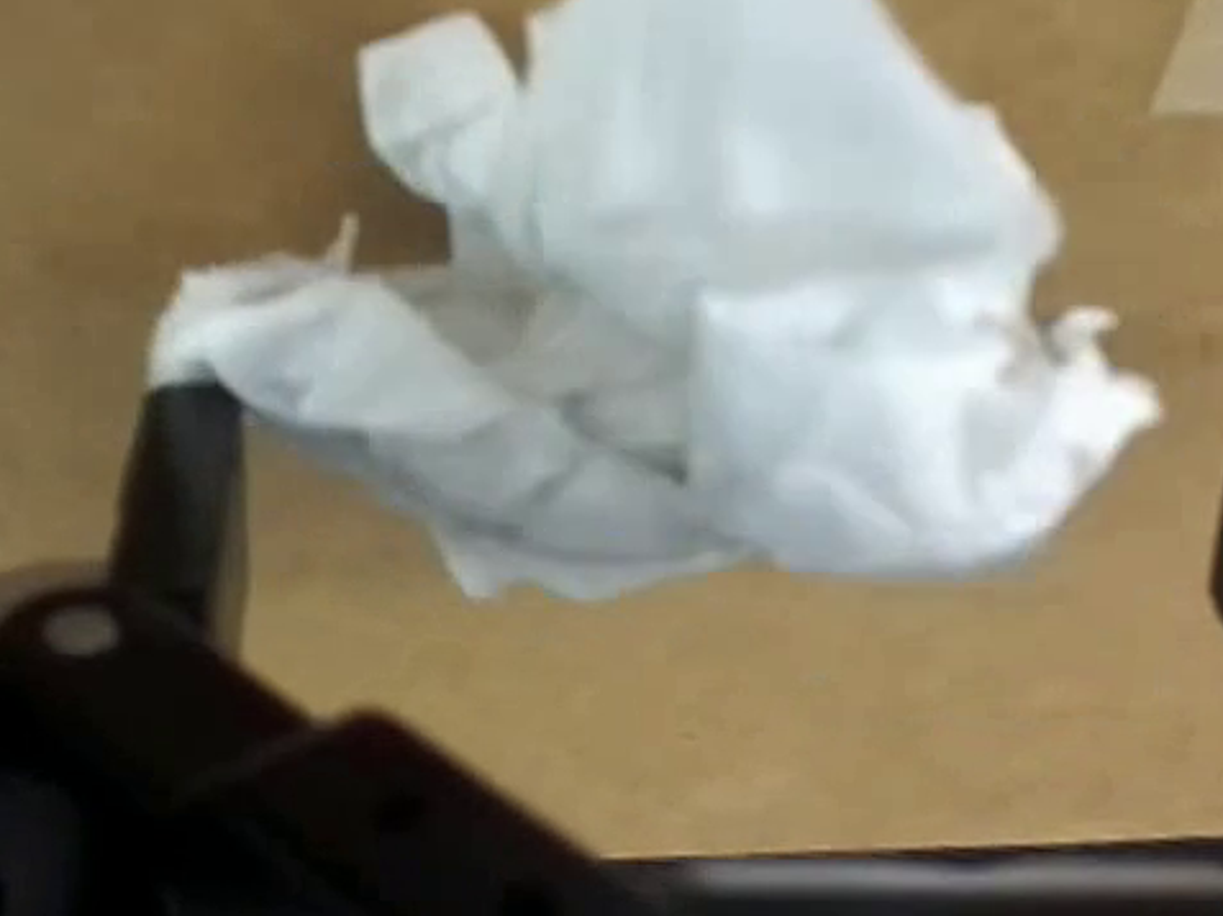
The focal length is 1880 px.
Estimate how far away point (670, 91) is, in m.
0.144
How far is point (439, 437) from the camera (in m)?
0.150
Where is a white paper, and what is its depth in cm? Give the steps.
Location: (793, 293)
Edge pixels: (408, 511), (967, 103)
Size in pixels = √((967 - 408)² + (511 - 103)²) = 692 px
True size ≈ 5.5 cm
Depth = focal length · true size / size in pixels = 1880 · 5.5 / 692 = 14.9 cm
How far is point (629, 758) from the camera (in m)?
0.250
